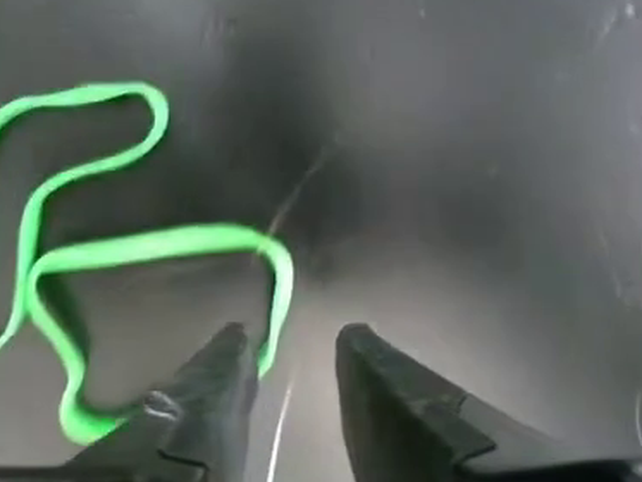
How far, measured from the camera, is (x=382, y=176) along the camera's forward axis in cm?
12.5

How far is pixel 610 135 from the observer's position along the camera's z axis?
128 mm

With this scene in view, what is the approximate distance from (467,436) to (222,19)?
90mm

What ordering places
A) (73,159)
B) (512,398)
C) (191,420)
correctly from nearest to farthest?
(191,420)
(73,159)
(512,398)

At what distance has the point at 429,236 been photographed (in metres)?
0.13

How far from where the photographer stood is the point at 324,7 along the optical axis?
0.12 meters

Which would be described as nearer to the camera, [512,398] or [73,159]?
[73,159]

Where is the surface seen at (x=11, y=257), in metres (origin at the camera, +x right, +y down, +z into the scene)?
(-0.071, 0.004, 0.120)

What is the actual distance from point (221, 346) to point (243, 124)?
5.1 cm

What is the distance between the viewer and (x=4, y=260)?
120mm

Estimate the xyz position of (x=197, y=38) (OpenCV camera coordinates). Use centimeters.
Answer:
(-2.6, -4.2, 11.4)

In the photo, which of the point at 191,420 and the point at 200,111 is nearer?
the point at 191,420

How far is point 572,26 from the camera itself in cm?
12.1

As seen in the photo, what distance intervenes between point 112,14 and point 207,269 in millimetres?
57

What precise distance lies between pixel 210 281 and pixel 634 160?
97 millimetres

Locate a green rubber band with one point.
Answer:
[74,253]

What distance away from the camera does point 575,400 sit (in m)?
0.14

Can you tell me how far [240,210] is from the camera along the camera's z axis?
124 millimetres
